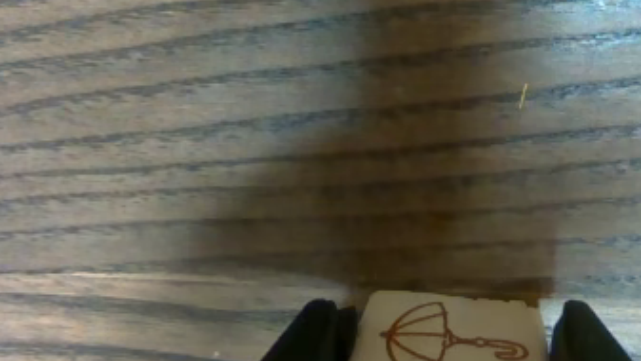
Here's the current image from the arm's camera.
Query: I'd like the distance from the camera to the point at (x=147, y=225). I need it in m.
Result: 0.118
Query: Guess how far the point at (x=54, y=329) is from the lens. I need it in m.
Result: 0.128
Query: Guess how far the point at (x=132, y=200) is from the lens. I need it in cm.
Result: 11.7
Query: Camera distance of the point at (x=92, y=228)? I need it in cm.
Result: 12.1
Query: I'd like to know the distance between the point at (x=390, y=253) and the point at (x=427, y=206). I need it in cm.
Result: 1.1
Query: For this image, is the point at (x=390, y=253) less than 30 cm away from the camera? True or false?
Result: true
